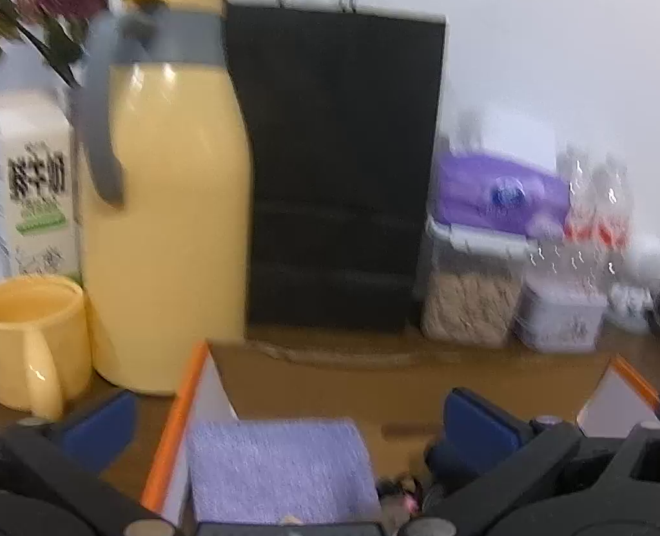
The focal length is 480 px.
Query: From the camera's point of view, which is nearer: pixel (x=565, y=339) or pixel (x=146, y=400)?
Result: Pixel (x=146, y=400) is the nearer one.
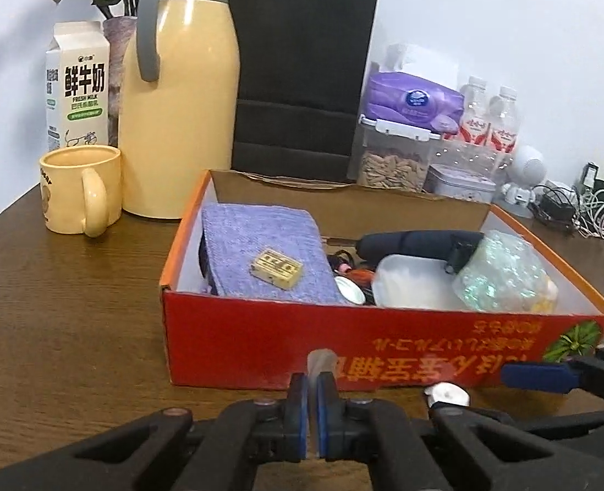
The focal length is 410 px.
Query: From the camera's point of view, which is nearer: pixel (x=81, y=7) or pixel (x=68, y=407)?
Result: Pixel (x=68, y=407) is the nearer one.
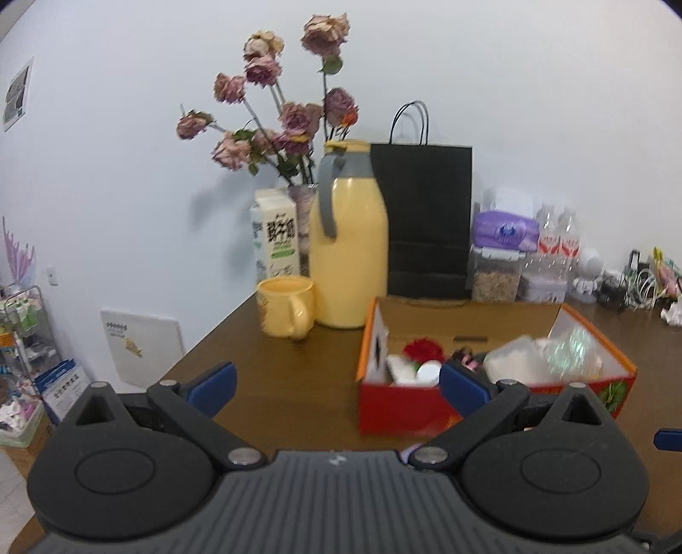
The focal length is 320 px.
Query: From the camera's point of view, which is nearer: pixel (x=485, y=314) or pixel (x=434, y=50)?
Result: Pixel (x=485, y=314) is the nearer one.
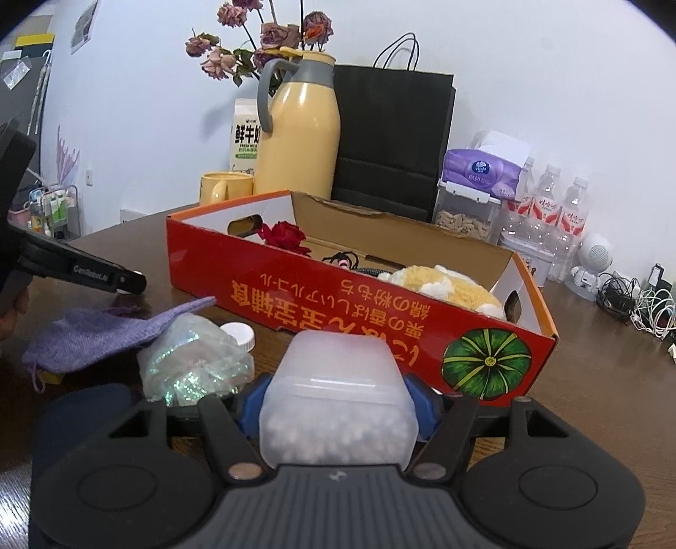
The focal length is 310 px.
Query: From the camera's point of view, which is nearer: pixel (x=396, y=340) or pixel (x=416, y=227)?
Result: Pixel (x=396, y=340) is the nearer one.
